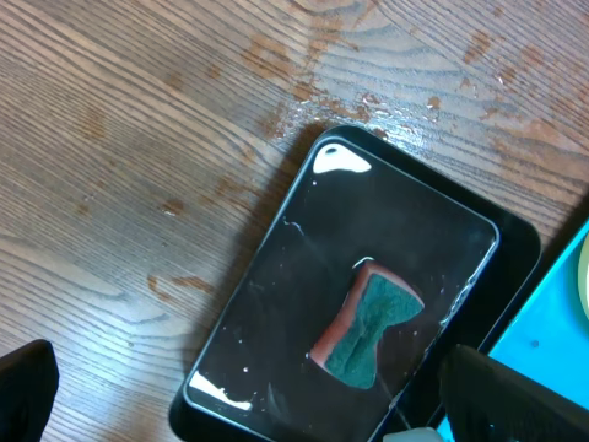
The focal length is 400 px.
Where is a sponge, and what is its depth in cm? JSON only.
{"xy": [384, 302], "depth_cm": 32.9}
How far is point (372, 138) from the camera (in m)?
0.292
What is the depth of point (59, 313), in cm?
32.8
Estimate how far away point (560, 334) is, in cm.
34.1
